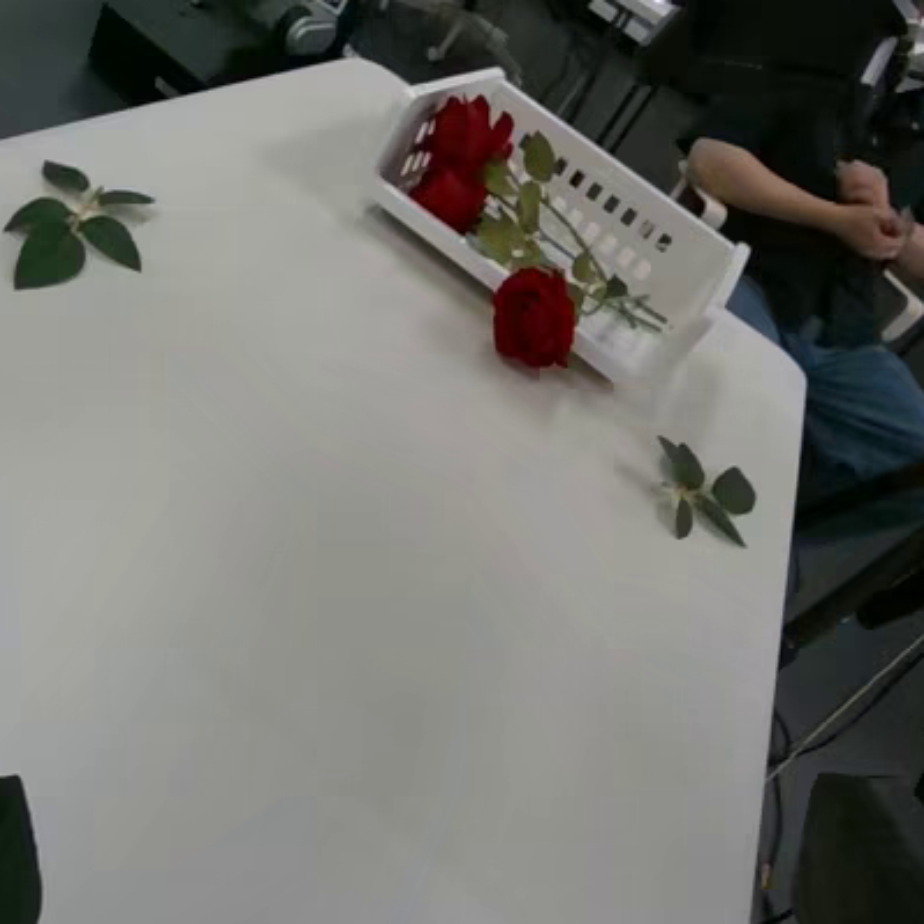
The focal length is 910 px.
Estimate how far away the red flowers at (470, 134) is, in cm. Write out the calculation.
True size ≈ 8.2 cm
Edges: (433, 122), (510, 148)
Size in pixels = sqrt((510 - 433)^2 + (148 - 122)^2) = 81 px
Distance = focal length * true size / size in pixels = 910 * 8.2 / 81 = 92.1 cm
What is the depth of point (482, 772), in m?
0.50
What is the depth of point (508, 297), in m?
0.80
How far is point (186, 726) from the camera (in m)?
0.44
